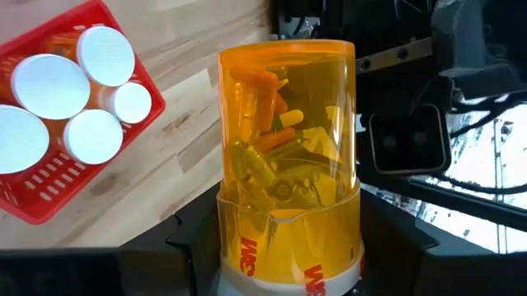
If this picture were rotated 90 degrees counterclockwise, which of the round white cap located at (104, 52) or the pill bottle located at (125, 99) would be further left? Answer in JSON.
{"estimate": "the round white cap"}
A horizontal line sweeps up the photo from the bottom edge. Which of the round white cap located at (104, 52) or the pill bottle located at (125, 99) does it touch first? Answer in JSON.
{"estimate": "the pill bottle"}
